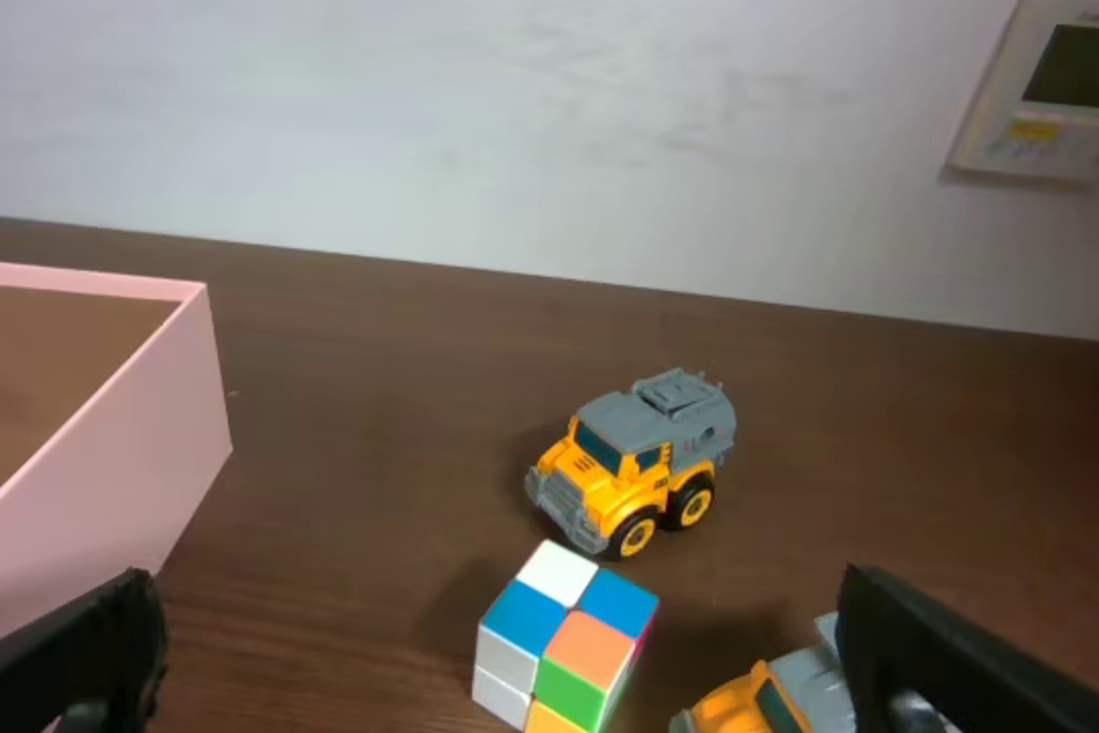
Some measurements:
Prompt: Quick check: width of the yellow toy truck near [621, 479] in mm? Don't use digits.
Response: one hundred three millimetres

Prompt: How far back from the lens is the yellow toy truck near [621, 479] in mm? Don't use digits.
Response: three hundred two millimetres

